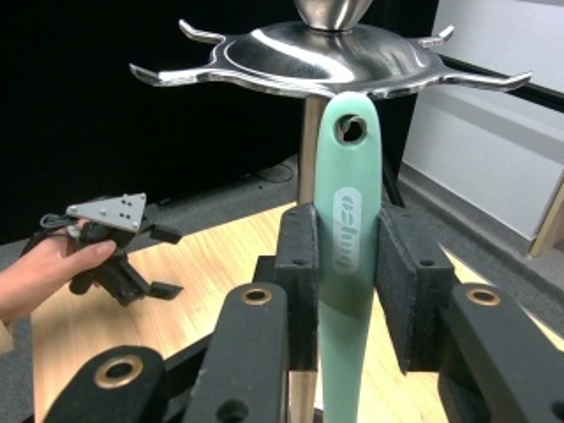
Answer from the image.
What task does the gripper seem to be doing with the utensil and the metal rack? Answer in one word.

Hanging

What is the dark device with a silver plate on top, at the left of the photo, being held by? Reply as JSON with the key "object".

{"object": "hand"}

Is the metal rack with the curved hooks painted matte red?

No, the rack with the curved hooks is shiny silver metal.

Which of the two, the surface at 545,182 or the teal spatula at 348,230, is further from the camera? Answer in a sentence.

When the surface at 545,182 and the teal spatula at 348,230 are compared by camera distance, the farther is the surface at 545,182.

